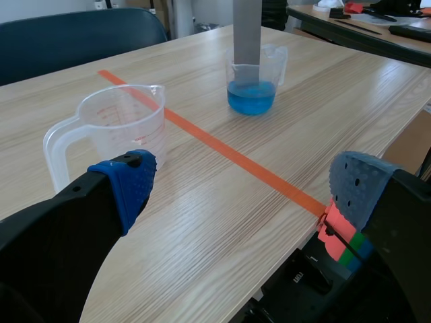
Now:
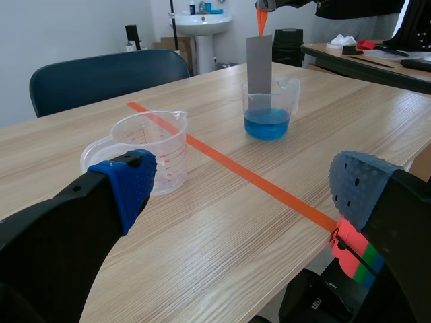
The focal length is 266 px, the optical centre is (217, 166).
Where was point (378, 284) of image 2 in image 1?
[364, 270]
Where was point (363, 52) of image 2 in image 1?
[351, 16]
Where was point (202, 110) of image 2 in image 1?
[181, 79]
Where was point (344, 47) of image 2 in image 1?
[331, 10]
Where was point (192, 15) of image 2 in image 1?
out of view
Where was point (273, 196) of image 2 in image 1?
[259, 178]
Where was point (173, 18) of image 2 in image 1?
out of view
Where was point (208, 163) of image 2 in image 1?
[189, 141]
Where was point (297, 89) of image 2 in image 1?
[284, 60]
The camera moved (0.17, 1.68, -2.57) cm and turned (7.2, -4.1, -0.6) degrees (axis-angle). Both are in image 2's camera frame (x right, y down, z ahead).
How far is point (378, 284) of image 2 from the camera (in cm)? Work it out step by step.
Match in image 1: (364, 270)
Lens distortion: small
Without the rotation = (364, 270) rotated by (-7.2, 4.1, 0.6) degrees = (399, 319)
Disparity in y = 319 − 284 = 35 px
Pixels from centre = 319 − 166 = 153 px
Depth = (focal length × move down − pixels from centre × move ahead) / disparity = (266 × 1.68 − 153 × (-2.57)) / 35 = (446.88 − (-393.21)) / 35 = 840.09 / 35 = 24.0 cm
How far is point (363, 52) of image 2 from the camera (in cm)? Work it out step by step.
Match in image 1: (351, 16)
Lens distortion: small
Without the rotation = (351, 16) rotated by (-7.2, 4.1, 0.6) degrees = (368, 54)
Disparity in x = 368 − 363 = 5 px, too small to triangulate
Depth by eye ≈ 99.4 cm
